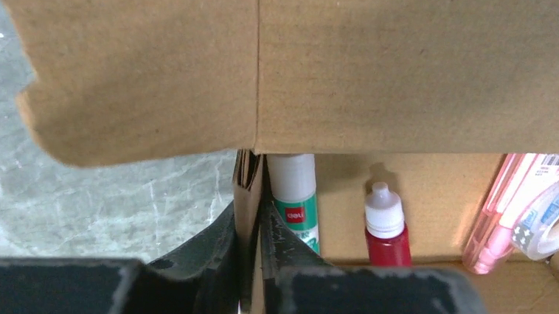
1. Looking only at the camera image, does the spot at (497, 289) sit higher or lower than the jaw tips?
Lower
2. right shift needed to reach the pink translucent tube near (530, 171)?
Yes
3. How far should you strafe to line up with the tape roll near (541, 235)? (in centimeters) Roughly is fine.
Right: 13 cm
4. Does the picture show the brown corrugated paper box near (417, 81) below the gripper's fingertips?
No
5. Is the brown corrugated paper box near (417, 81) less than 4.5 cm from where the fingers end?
No
